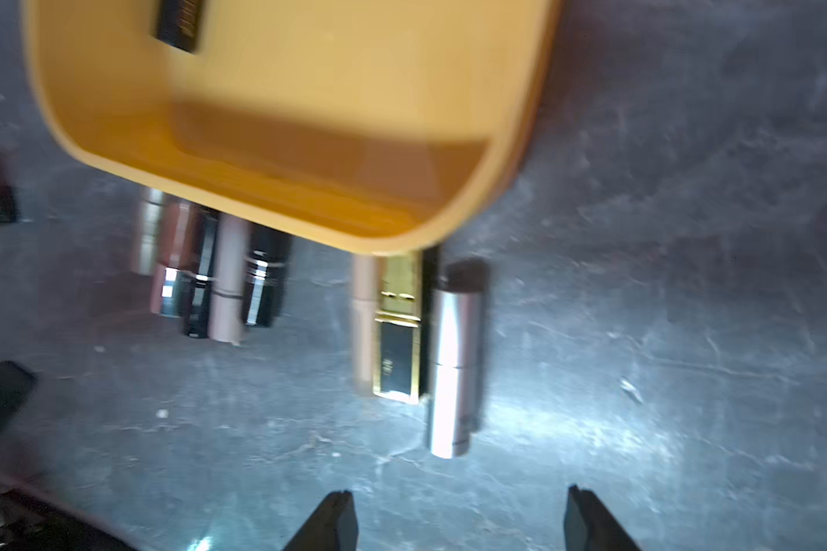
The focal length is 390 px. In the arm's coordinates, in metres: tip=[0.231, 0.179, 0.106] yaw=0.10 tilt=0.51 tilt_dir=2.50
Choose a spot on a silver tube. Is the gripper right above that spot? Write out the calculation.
Silver tube: at (457, 308)
Where the gripper would land: (537, 380)
Offset right in the image ≈ -0.033 m
Offset up in the image ≈ 0.034 m
Image right, in the arm's axes = (cos(yaw), sin(yaw)) = (cos(0.10), sin(0.10)) = (0.995, 0.100)
Image up, in the arm's axes = (-sin(yaw), cos(yaw)) = (-0.100, 0.995)
Move = offset right · image right + offset up · image up = -0.033 · (0.995, 0.100) + 0.034 · (-0.100, 0.995) = (-0.036, 0.031) m
Goal = tip + move = (0.231, 0.179) + (-0.036, 0.031) = (0.195, 0.210) m
Length of the move = √((-0.036)² + 0.031²) = 0.048 m
Lined up (within 0.02 m)? 0.048 ≥ 0.02, so no
